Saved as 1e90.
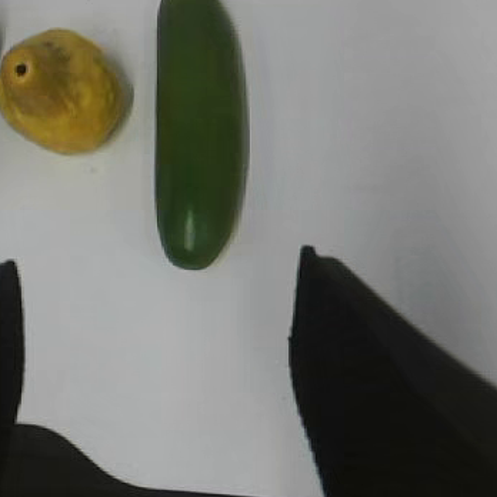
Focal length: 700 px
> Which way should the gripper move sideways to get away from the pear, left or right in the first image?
Right
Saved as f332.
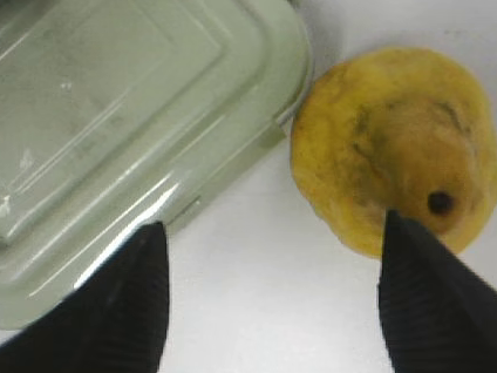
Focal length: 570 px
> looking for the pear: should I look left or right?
Right
